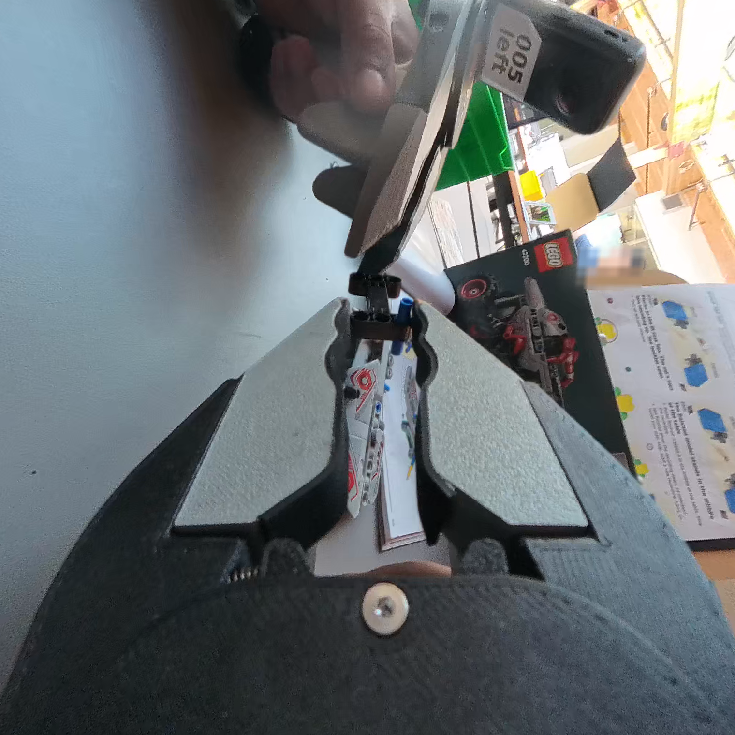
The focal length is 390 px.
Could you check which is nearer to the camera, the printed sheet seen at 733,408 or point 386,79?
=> point 386,79
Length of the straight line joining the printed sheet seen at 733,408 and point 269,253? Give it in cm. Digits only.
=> 52.3
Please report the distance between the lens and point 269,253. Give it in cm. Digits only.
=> 20.1
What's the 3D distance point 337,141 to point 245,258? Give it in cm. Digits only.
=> 6.9
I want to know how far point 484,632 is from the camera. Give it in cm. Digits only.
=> 5.0
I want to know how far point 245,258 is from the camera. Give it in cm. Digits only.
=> 18.6
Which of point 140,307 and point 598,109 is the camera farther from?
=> point 598,109
